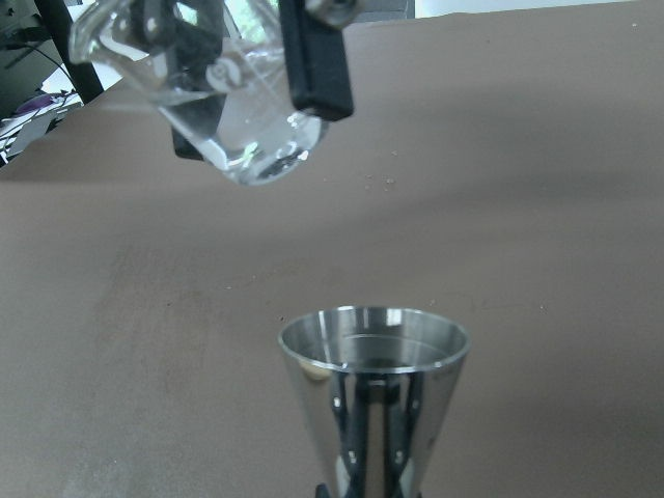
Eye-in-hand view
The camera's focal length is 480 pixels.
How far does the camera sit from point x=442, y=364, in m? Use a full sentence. Point x=442, y=364 is at a depth of 0.101 m.
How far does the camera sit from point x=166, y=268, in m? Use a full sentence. Point x=166, y=268 is at a depth of 0.413 m.
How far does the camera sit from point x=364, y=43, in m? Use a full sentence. Point x=364, y=43 is at a depth of 0.838 m.
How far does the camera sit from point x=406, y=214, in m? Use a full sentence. Point x=406, y=214 is at a depth of 0.430 m.
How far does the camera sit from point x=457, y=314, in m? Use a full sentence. Point x=457, y=314 is at a depth of 0.331 m.
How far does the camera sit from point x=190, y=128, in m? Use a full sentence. Point x=190, y=128 is at a depth of 0.132 m.
